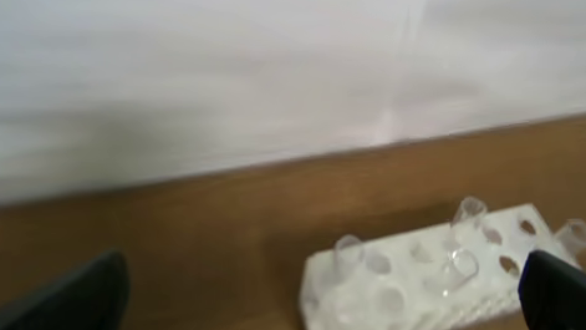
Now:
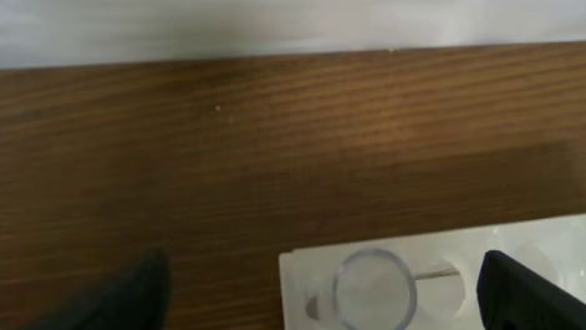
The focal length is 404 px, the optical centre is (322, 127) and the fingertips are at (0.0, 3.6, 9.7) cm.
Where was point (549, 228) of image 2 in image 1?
[422, 234]
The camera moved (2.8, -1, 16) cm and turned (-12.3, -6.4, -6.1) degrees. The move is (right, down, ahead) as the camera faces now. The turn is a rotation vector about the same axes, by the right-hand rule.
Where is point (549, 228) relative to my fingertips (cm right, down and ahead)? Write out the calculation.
Match in image 1: (422, 234)
Lens distortion: small
With the camera's turn undone = (422, 234) rotated by (12.3, 6.4, 6.1) degrees = (459, 159)
Parallax in x = 459 - 549 = -90 px
Pixels from centre = 459 - 322 = 137 px
Depth = (focal length * move right - pixels from centre * move ahead) / parallax = (404 * 2.8 - 137 * 16) / (-90) = (1131.2 - 2192) / (-90) = -1060.8 / (-90) = 11.8 cm
Right of the camera = (x - centre x) * depth / focal length = (549 - 322) * 11.8 / 404 = 6.6 cm
Down from the camera = (y - centre y) * depth / focal length = (228 - 127) * 11.8 / 404 = 3.0 cm
From the fingertips = (right, down, depth) - fingertips = (6.6, 3.0, 11.8) - (0.0, 3.6, 9.7) = (6.6, -0.6, 2.1) cm
Between the fingers? no
